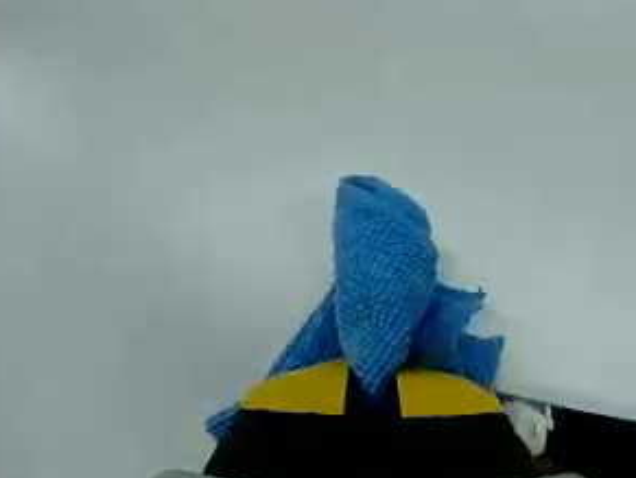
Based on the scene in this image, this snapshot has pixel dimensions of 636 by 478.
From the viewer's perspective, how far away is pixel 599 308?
12.2 cm

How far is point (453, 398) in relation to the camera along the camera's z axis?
0.09m

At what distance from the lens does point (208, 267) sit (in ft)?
0.56

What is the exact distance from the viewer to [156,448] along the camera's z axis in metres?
0.16

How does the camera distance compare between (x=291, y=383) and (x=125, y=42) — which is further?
(x=125, y=42)

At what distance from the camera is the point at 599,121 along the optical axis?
135 millimetres

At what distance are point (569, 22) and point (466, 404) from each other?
0.490 feet

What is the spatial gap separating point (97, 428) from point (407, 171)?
164mm

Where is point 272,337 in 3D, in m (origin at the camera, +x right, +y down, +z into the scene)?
(-0.016, 0.034, 0.155)

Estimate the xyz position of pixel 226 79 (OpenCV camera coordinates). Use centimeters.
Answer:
(-4.1, -6.9, 19.2)

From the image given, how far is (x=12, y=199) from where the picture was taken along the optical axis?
0.740ft

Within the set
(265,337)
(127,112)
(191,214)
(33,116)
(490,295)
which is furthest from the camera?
(33,116)

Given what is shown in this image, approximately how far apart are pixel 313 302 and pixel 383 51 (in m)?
0.10

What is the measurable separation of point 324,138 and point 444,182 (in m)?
0.05

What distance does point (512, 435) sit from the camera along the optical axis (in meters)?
0.08

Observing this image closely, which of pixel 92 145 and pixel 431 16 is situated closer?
pixel 431 16

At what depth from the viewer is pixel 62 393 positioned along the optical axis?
0.586 feet

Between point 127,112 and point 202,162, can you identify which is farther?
point 127,112

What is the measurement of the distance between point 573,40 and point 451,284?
0.11 metres

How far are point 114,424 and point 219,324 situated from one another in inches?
2.67

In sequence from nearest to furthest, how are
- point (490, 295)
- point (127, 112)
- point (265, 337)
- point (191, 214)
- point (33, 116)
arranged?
point (490, 295) < point (265, 337) < point (191, 214) < point (127, 112) < point (33, 116)

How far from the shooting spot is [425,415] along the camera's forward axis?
3.34 inches

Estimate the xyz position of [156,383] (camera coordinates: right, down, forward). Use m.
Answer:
(-0.062, 0.057, 0.165)
